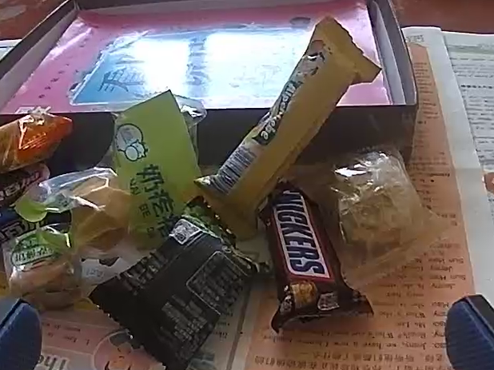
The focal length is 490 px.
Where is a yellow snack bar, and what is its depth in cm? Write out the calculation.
Position in the image: (333, 64)
Opposite edges: (217, 214), (353, 41)
Apparent span = √((353 - 217)² + (214 - 41)²) = 220 px
Physical span ≈ 10.9 cm
Depth = focal length · physical span / apparent span = 490 · 10.9 / 220 = 24.3 cm
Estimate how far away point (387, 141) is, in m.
0.261
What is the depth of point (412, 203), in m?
0.213
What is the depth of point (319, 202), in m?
0.232
